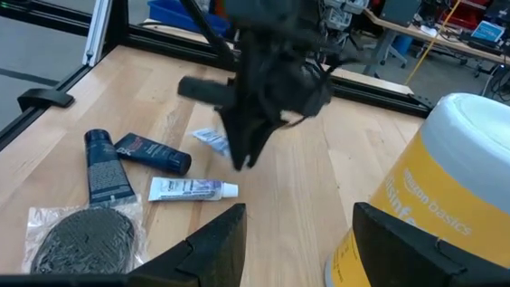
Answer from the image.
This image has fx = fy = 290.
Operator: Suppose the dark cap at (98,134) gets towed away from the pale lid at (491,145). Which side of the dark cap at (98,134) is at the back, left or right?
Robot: Right.
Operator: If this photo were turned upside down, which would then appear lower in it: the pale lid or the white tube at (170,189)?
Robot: The pale lid.
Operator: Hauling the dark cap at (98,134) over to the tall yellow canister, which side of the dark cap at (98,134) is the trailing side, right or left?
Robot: Left.
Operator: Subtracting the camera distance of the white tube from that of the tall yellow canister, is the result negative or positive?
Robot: Negative.
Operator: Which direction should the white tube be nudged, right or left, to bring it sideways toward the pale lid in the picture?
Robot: Right.
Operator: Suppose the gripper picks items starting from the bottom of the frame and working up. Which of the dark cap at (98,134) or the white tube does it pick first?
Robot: The white tube.
